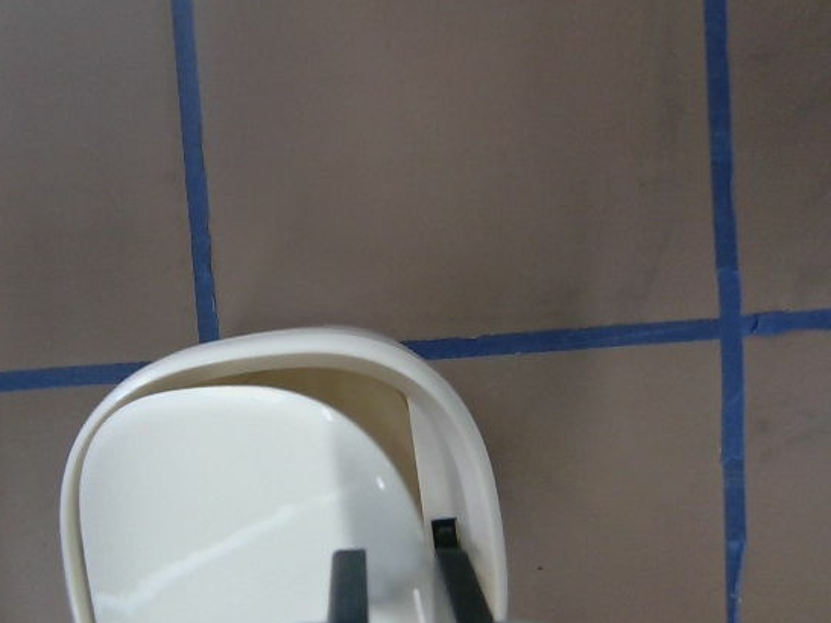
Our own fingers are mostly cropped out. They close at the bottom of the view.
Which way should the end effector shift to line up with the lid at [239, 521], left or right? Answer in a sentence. I'm going with left.
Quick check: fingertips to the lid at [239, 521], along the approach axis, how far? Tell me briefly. Approx. 4.0 centimeters.
